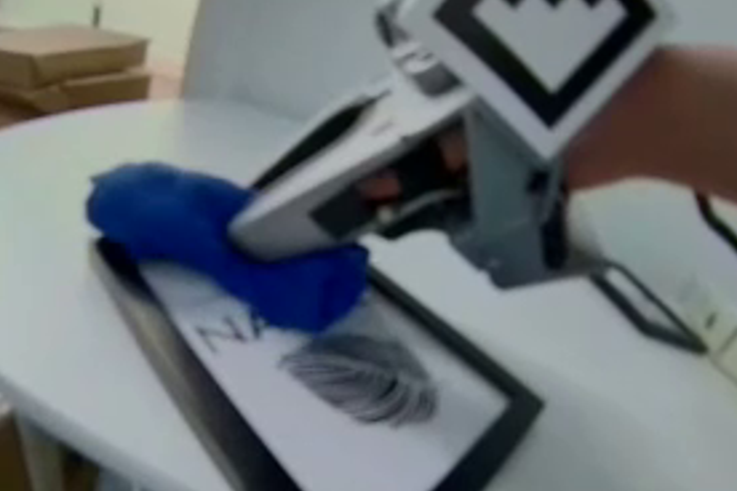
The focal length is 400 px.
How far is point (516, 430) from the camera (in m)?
0.180
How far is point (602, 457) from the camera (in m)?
0.195
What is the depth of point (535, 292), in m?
0.350
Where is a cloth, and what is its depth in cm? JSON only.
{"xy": [185, 214], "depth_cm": 18.0}
